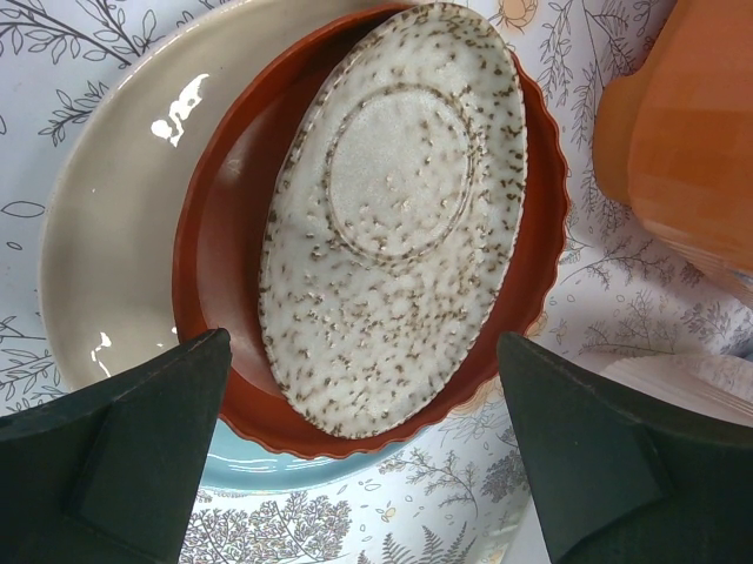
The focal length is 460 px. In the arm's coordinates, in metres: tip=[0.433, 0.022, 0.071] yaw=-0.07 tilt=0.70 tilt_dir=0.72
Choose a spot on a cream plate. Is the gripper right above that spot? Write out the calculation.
Cream plate: at (395, 214)
Going straight down, the gripper lands at: (316, 301)
Gap right in the picture ~ 0.034 m
Gap up in the picture ~ 0.030 m
Picture right, in the arm's axes = (cos(yaw), sin(yaw)) = (cos(-0.07), sin(-0.07)) = (0.998, -0.070)
Picture up, in the arm's axes = (-sin(yaw), cos(yaw)) = (0.070, 0.998)
Move = gap right * picture right + gap up * picture up = 0.034 * (0.998, -0.070) + 0.030 * (0.070, 0.998) = (0.036, 0.028) m
Target = tip + move = (0.433, 0.022) + (0.036, 0.028) = (0.469, 0.050) m
Length of the move = sqrt(0.036**2 + 0.028**2) = 0.046 m
Lined up (within 0.02 m)? 0.046 >= 0.02, so no
